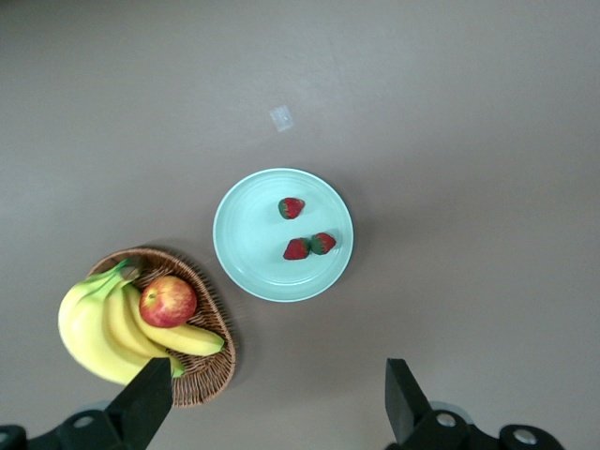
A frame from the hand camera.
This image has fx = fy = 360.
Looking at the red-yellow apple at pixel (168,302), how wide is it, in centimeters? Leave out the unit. 7.9
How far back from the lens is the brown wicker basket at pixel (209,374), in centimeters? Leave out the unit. 59.3
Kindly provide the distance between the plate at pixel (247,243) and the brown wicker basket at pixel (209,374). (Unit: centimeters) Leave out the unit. 23.6
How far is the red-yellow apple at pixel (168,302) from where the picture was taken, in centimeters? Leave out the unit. 50.4
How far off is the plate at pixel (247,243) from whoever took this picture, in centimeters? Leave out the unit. 53.8
